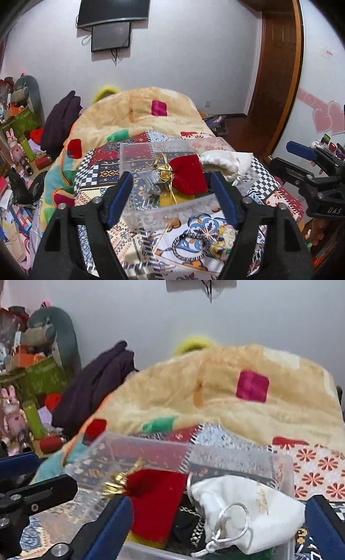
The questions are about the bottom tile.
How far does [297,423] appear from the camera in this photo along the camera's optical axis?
21.50 inches

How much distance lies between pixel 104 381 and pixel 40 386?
2.916 ft

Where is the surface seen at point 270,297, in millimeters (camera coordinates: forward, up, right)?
(1195, 681, 507)

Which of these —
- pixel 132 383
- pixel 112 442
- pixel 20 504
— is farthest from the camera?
pixel 132 383

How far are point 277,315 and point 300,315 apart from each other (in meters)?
0.135

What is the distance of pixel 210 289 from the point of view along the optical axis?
128.7 centimetres

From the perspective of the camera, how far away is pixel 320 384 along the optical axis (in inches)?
24.60

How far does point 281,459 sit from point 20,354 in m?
1.653

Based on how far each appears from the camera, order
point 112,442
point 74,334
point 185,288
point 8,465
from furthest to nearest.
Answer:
point 74,334
point 185,288
point 112,442
point 8,465

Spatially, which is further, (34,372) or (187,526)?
(34,372)

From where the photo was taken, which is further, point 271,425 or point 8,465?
point 271,425

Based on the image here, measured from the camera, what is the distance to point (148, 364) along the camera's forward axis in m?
1.641

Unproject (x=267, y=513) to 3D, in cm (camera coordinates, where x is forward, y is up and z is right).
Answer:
(19.7, -8.0, 8.0)

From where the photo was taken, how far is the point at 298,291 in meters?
1.118

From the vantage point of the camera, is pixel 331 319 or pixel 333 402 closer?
pixel 333 402

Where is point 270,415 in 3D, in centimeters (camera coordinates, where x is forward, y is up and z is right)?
(56.8, 1.3, 23.0)

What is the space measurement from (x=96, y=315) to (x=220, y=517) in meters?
1.699

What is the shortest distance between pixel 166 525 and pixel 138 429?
17.22 inches

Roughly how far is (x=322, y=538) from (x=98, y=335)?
1.787m

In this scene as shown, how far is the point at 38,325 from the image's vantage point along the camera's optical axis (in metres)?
1.581

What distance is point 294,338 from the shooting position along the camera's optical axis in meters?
1.258

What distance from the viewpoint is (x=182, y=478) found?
249 mm

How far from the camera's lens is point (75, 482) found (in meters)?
0.156
